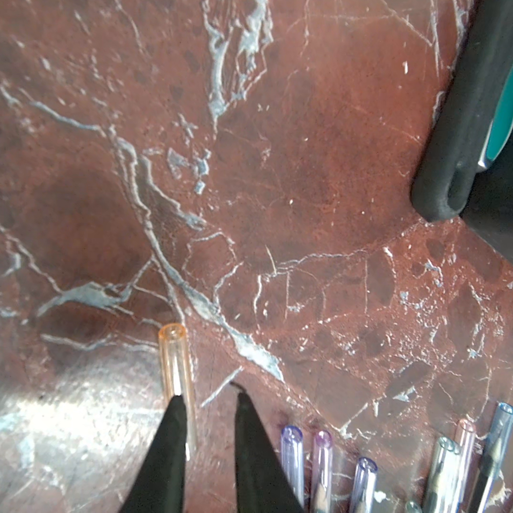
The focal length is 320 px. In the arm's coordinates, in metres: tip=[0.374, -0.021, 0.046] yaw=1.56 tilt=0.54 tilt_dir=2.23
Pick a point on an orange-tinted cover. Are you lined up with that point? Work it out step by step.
Orange-tinted cover: pixel (174, 361)
Going straight down, the gripper lands at: (180, 363)
Gap right in the picture: about -0.002 m
Gap up in the picture: about 0.002 m
Picture right, in the arm's axes = (cos(yaw), sin(yaw)) = (cos(1.56), sin(1.56)) = (0.011, 1.000)
Picture up, in the arm's axes = (-sin(yaw), cos(yaw)) = (-1.000, 0.011)
Move = gap right * picture right + gap up * picture up = -0.002 * (0.011, 1.000) + 0.002 * (-1.000, 0.011) = (-0.002, -0.002) m
Target = tip + move = (0.374, -0.021) + (-0.002, -0.002) = (0.372, -0.023) m
Length of the move = sqrt((-0.002)^2 + (-0.002)^2) = 0.003 m
Lined up (within 0.02 m)? 0.003 < 0.02, so yes
